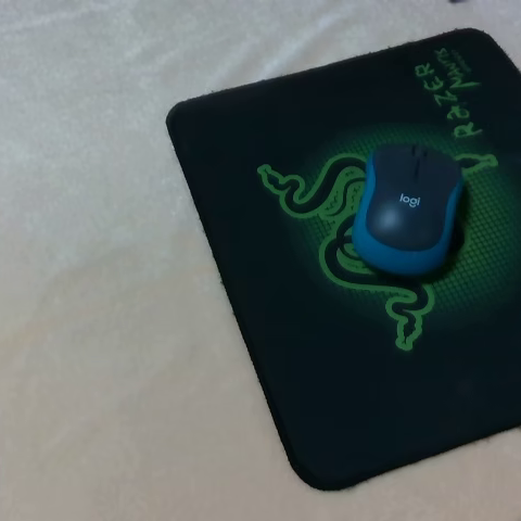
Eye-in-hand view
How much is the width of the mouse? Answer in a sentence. That'd be about 5.2 centimeters.
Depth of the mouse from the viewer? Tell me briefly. 36.8 centimeters, roughly.
